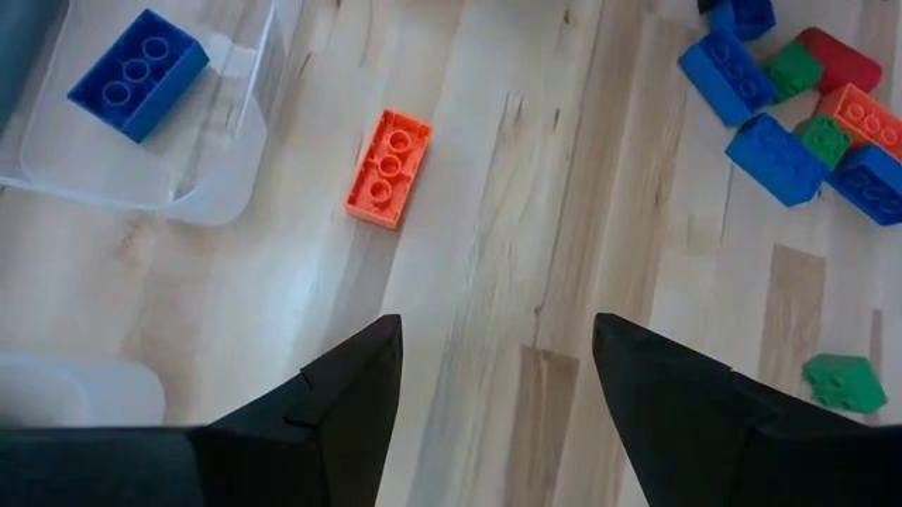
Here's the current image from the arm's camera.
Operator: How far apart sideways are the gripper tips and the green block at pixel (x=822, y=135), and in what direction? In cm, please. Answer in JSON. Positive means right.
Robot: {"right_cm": 25.4}
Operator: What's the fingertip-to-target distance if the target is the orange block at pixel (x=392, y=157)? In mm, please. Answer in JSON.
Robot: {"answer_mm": 180}
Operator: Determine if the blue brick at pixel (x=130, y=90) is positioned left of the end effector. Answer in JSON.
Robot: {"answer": true}
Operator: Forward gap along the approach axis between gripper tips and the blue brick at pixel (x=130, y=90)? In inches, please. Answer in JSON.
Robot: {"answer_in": 6.3}
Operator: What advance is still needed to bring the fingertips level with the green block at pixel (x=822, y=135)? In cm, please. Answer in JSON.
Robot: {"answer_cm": 24.0}
